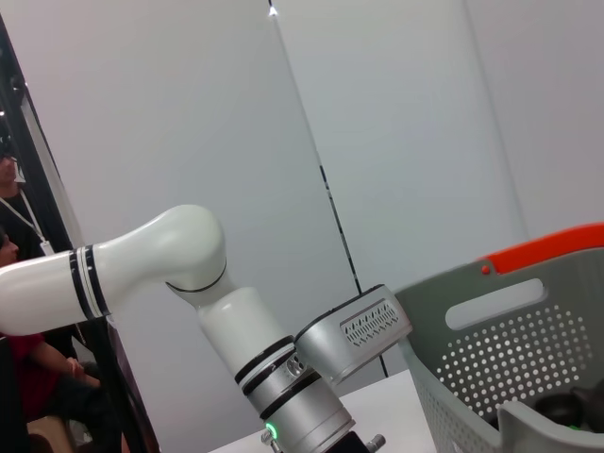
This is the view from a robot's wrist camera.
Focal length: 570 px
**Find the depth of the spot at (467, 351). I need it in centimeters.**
60.9 centimeters.

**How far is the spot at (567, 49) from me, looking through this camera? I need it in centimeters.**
72.8 centimeters.

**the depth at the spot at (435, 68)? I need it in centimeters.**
87.8 centimeters.

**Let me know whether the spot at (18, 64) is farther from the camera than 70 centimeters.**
Yep.

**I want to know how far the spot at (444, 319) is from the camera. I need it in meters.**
0.603 meters.

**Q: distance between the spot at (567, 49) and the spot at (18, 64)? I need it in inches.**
30.7 inches.

